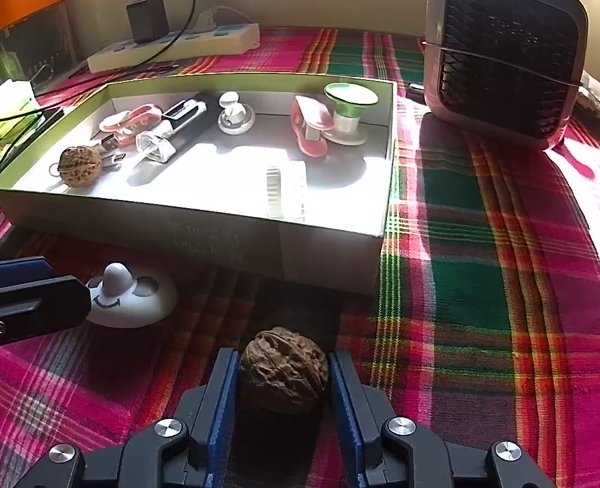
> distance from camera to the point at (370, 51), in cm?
38.7
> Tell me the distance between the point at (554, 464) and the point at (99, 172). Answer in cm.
29.4
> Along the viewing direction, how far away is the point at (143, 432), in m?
0.070
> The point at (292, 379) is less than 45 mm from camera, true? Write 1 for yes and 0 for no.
0
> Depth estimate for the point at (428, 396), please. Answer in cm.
11.7
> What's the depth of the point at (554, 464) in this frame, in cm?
9.1
